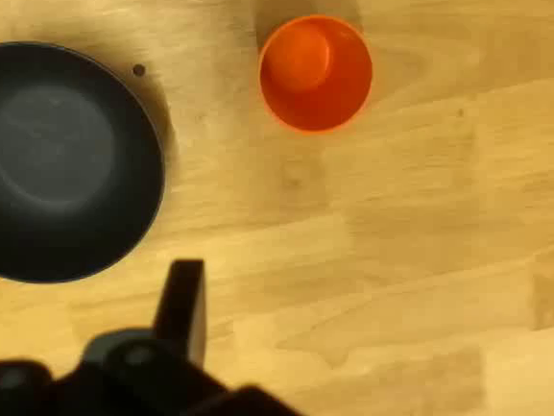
**Question:** distance from the cup at x=315, y=74 to the spot at pixel x=200, y=253? I need it in meters.
**Answer:** 0.173 meters

**Question:** Could you estimate how far the cup at x=315, y=74 is from the camera? I need it in meters.
**Answer:** 0.520 meters

**Question:** The spot at pixel x=289, y=16 and the spot at pixel x=522, y=328: how much farther off is the second one? I need it in meters.
**Answer:** 0.115 meters

**Question:** Taking depth into account, what's the distance between the bowl at x=36, y=161 and the spot at pixel x=360, y=347? I need it in meters.
**Answer:** 0.315 meters

